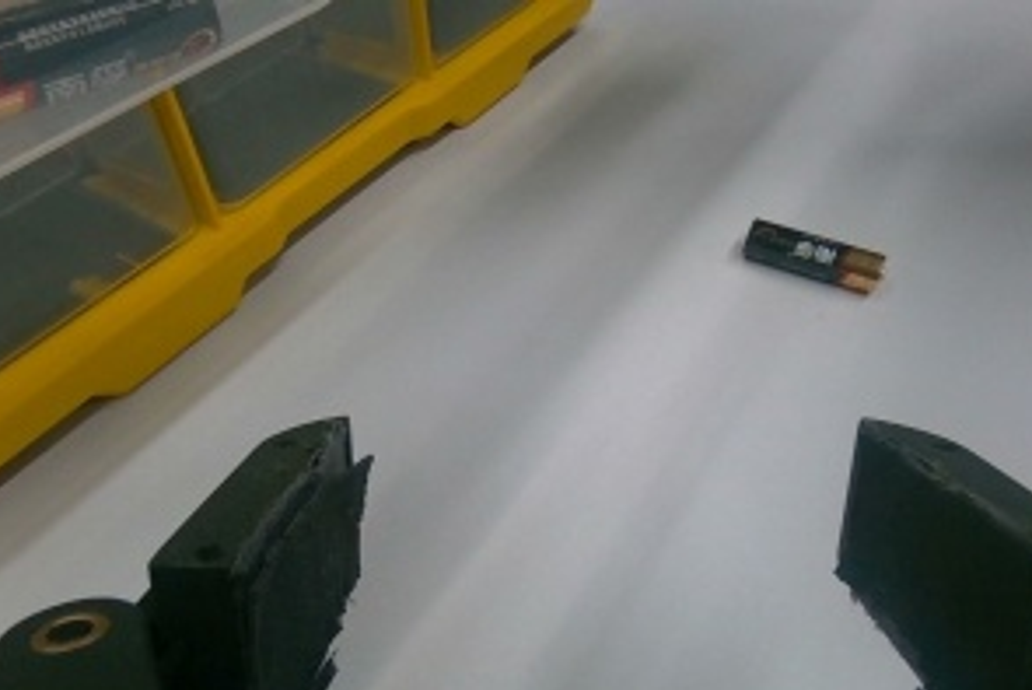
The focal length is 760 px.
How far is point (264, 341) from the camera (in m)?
0.261
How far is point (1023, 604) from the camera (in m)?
0.071
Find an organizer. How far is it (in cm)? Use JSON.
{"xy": [54, 260], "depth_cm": 21.7}
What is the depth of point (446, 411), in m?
0.241
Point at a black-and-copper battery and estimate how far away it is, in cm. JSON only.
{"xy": [816, 257], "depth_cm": 27.3}
